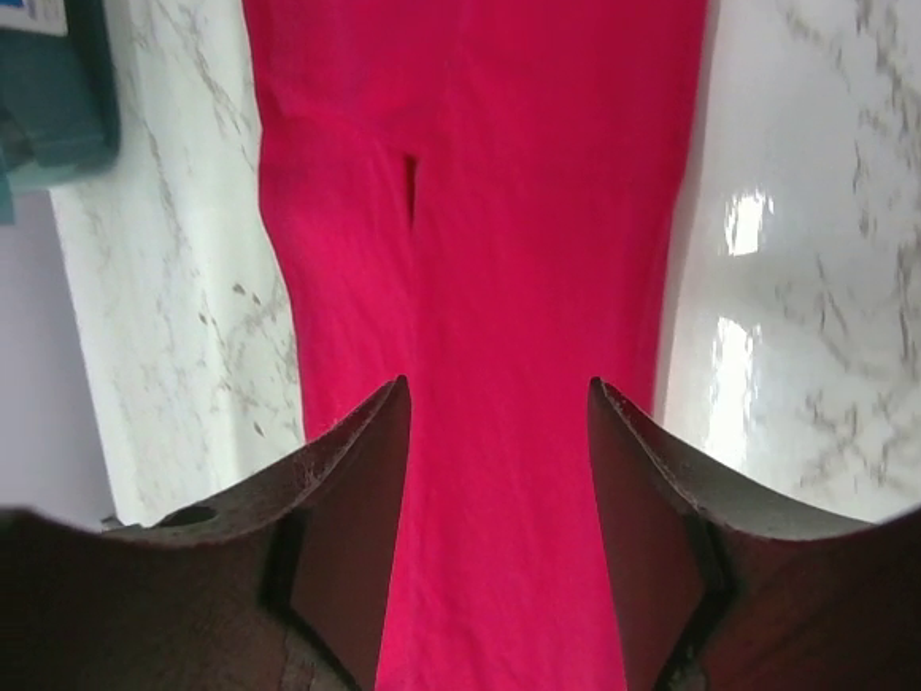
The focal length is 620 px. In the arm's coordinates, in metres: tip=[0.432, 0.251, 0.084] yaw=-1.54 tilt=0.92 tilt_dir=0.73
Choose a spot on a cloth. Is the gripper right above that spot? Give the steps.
Cloth: pixel (478, 91)
Spot straight below the gripper: (628, 344)
Gap right in the picture: about -0.055 m
Gap up in the picture: about 0.080 m
Picture right, in the arm's axes = (cos(yaw), sin(yaw)) = (cos(-1.54), sin(-1.54)) = (0.031, -1.000)
Picture up, in the arm's axes = (-sin(yaw), cos(yaw)) = (1.000, 0.031)
Move = gap right * picture right + gap up * picture up = -0.055 * (0.031, -1.000) + 0.080 * (1.000, 0.031) = (0.078, 0.057) m
New position = tip + move = (0.432, 0.251) + (0.078, 0.057) = (0.510, 0.308) m
Distance to move = sqrt(0.078^2 + 0.057^2) = 0.097 m
Lined up (within 0.02 m)? 0.097 >= 0.02, so no
